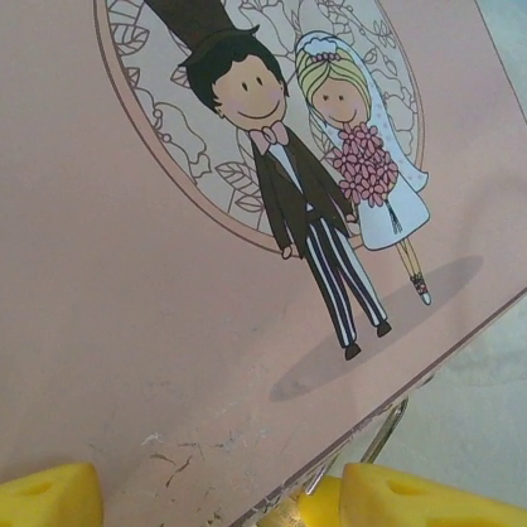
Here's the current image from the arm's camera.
lateral gap to the cartoon couple at (x=236, y=78) (centimetres)	0.5 right
gripper advance to level with the cartoon couple at (x=236, y=78) (centimetres)	6.9
